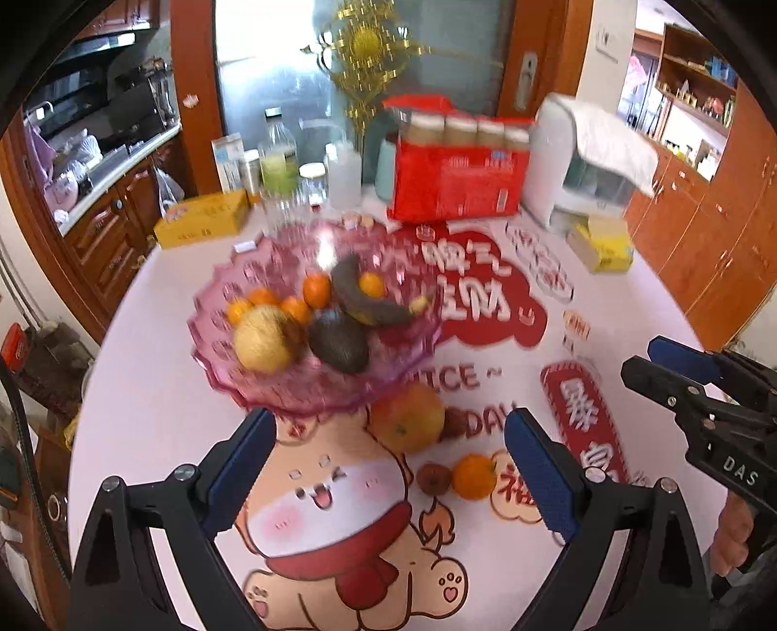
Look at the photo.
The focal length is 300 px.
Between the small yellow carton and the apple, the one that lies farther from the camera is the small yellow carton.
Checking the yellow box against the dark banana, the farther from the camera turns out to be the yellow box.
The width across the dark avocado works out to 72 mm.
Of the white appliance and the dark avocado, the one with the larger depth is the white appliance.
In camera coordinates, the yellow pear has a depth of 260 mm.
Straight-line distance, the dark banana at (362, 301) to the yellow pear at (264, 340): 112 mm.
